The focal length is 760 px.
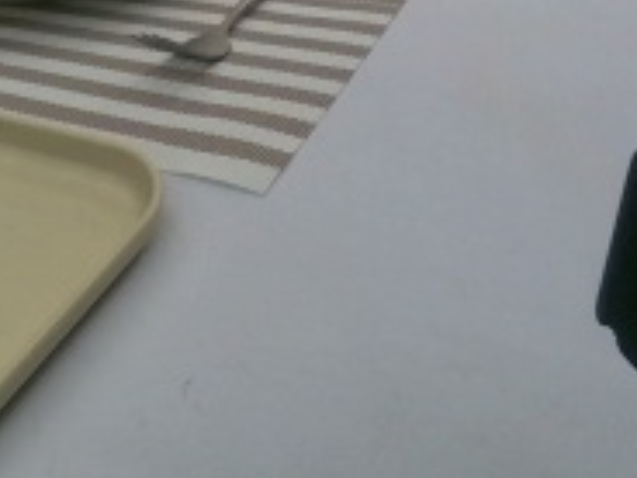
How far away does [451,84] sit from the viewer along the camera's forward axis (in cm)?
31.4

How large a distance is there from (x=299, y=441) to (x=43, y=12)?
0.286 metres

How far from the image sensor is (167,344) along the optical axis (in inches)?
8.01

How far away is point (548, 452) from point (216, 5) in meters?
0.274

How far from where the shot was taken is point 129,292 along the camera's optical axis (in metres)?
0.218

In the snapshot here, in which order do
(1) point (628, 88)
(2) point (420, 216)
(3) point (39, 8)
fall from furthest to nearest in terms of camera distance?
(3) point (39, 8) > (1) point (628, 88) > (2) point (420, 216)

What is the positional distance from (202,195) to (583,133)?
0.137 m

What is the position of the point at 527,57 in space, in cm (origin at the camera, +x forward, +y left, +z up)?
(33.2, -8.5, 7.7)

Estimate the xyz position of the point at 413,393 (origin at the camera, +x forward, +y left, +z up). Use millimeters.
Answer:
(195, -22, -37)

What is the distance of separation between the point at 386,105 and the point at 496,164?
0.173 ft

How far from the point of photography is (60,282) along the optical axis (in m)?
0.215

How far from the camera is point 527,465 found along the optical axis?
180mm

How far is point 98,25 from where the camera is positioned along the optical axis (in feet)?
1.170

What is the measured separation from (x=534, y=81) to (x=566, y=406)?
16.1 centimetres

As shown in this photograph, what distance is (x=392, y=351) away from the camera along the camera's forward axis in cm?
20.5

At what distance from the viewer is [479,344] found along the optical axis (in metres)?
0.207

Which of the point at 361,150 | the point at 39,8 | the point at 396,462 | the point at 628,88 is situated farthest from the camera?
the point at 39,8

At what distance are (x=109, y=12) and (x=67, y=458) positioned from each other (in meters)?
0.261

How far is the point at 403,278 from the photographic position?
8.89 inches

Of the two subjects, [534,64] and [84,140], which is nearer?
[84,140]

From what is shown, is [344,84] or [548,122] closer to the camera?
[548,122]

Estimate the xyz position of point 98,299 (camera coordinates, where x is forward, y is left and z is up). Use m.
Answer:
(0.215, 0.065, -0.018)

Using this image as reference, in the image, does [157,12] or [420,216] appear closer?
[420,216]
